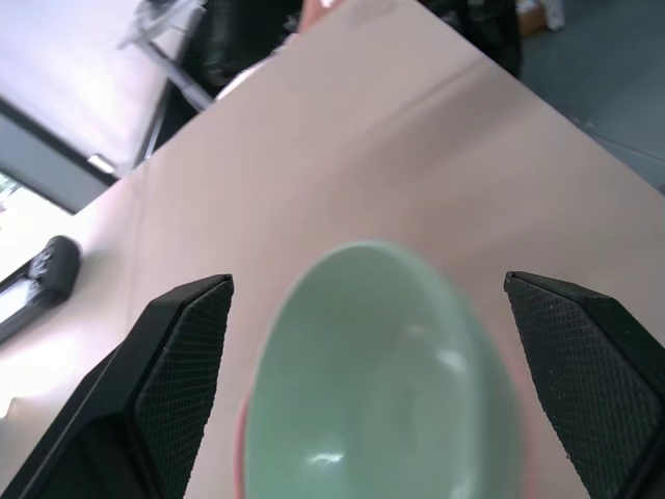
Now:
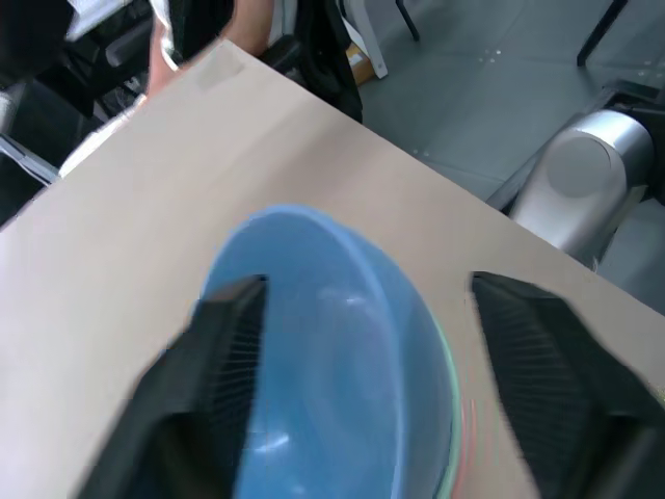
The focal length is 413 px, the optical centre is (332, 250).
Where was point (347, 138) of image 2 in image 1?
[499, 95]
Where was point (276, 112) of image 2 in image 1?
[423, 59]
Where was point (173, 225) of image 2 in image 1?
[299, 167]
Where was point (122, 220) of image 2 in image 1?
[254, 156]
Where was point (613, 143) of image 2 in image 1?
out of view
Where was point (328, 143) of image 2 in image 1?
[475, 99]
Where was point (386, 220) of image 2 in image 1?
[526, 196]
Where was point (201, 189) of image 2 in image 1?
[331, 134]
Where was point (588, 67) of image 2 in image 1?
out of view
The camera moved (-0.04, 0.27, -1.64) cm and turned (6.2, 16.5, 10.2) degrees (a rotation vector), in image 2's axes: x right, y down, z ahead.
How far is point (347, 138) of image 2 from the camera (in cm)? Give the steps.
Match in image 1: (499, 95)
Lens distortion: small
Corrected for the turn = (499, 95) rotated by (-6.2, -16.5, -10.2) degrees = (346, 137)
Disparity in x = 346 - 347 = -1 px, too small to triangulate
Depth by eye: about 32.4 cm
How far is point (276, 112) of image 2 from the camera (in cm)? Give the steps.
Match in image 1: (423, 59)
Lens distortion: small
Corrected for the turn = (423, 59) rotated by (-6.2, -16.5, -10.2) degrees = (272, 111)
Disparity in x = 272 - 276 = -4 px, too small to triangulate
Depth by eye: about 38.3 cm
